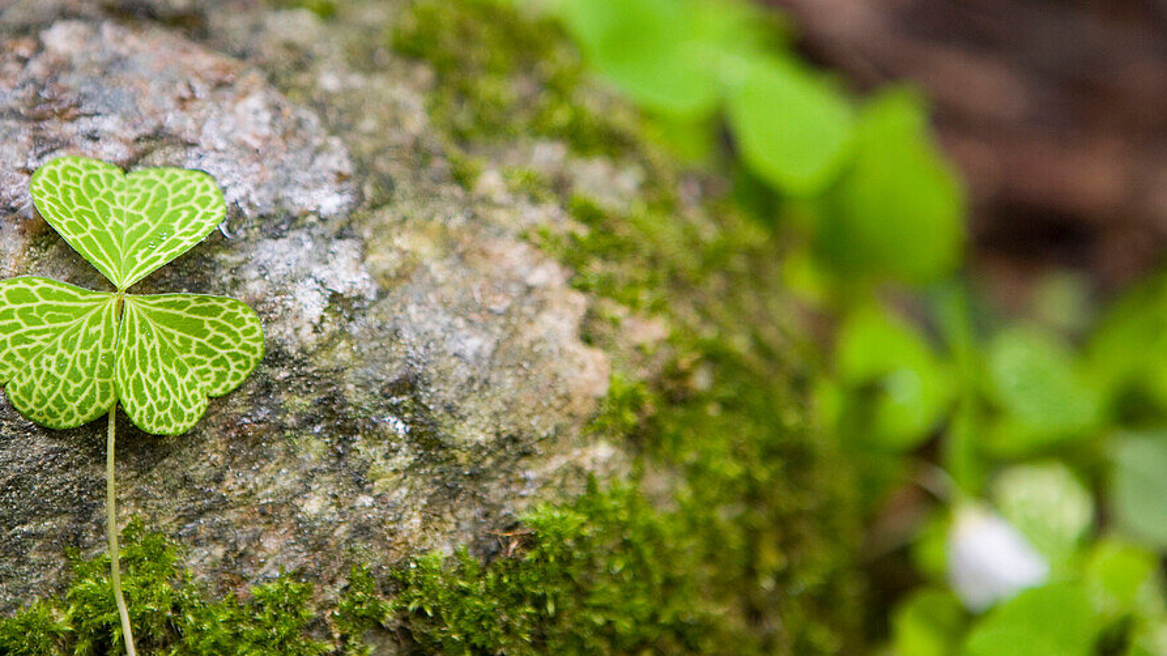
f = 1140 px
Of the two, the thin clover stem seen at x=119, y=583 and the white flower seen at x=989, y=558, the farther is the white flower.
Relative to the camera, the spot at x=194, y=276 sits at a depth of 13.6 centimetres.
Straight-line distance, the thin clover stem seen at x=119, y=583 to the white flower seen at x=989, y=558: 13.3 centimetres.
Looking through the camera, the spot at x=182, y=327 is about 12.9 centimetres away.
The spot at x=316, y=545 lies at roughly 13.1 centimetres from the camera.
The distance from the camera to the spot at x=426, y=516 is 13.5 centimetres.
